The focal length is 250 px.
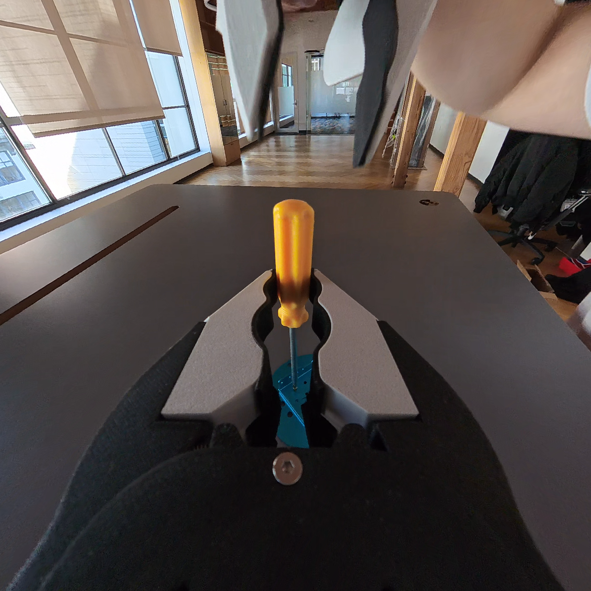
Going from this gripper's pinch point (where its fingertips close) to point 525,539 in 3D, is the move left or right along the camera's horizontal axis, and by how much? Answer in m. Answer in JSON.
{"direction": "right", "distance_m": 0.042}

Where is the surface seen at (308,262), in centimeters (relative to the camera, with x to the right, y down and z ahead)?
(0.6, -1.5, 11.6)

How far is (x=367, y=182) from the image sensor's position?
431.6 centimetres

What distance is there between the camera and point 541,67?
0.723ft

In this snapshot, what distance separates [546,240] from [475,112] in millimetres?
3297

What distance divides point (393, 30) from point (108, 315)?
0.332m

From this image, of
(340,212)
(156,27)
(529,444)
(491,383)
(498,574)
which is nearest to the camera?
(498,574)

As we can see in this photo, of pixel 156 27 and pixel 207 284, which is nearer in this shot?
pixel 207 284

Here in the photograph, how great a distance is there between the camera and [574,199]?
81.52 inches

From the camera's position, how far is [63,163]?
3.165 metres

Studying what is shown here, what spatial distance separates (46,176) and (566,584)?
4555 millimetres

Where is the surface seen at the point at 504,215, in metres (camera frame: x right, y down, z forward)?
(2.022, -0.778, 2.405)

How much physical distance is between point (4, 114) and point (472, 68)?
4.265 metres

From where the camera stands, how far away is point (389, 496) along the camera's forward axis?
4.6 centimetres

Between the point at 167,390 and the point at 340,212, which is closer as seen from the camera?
the point at 167,390

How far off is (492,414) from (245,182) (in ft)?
16.033

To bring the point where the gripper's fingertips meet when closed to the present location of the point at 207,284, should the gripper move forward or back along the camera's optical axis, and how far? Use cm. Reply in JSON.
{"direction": "forward", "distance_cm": 16.6}

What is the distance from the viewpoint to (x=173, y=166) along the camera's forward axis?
452.4 centimetres

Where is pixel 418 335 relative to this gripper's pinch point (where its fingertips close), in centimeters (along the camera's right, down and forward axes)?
(12.1, 5.3, 8.9)

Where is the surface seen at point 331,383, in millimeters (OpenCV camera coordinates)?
(10, 25, 72)

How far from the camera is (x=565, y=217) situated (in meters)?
2.207

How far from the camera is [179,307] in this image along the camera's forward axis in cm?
28.7

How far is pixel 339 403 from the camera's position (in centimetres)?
6.8

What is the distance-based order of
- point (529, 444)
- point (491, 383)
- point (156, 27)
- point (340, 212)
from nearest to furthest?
1. point (529, 444)
2. point (491, 383)
3. point (340, 212)
4. point (156, 27)

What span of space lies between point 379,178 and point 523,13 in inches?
192.10

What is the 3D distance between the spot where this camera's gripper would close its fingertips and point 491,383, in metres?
0.187

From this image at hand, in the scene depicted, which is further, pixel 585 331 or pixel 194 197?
pixel 194 197
